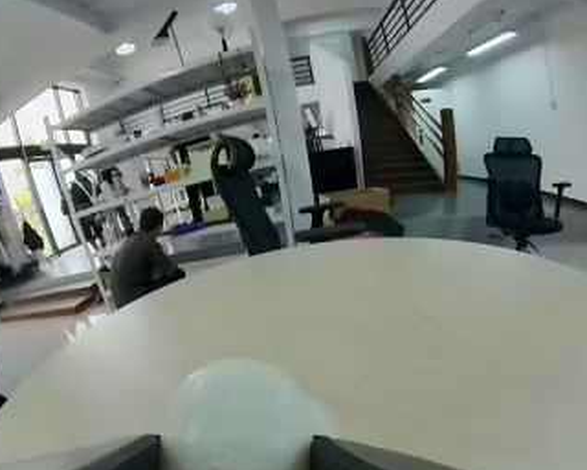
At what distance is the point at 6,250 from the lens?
144.18 inches

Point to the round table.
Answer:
(531, 379)

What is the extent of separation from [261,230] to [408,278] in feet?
2.77

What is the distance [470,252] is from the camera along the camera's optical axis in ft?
2.04

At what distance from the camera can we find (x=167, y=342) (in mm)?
392

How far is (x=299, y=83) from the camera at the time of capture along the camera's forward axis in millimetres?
8730

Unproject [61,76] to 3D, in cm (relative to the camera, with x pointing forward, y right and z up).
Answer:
(260.1, -259.2, 211.6)

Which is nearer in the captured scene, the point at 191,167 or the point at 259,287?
the point at 259,287

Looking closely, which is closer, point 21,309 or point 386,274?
point 386,274

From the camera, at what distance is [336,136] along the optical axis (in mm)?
5206

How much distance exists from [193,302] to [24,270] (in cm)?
613.0

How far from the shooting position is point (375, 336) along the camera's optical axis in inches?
14.03

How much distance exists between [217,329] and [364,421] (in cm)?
27.7

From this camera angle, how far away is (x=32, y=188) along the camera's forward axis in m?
4.95

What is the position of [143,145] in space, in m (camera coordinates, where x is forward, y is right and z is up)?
(2.299, -1.276, 0.851)

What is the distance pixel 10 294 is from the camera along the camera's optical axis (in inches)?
127.65

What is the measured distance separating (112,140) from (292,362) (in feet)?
8.92

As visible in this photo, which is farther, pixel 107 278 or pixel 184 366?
pixel 107 278
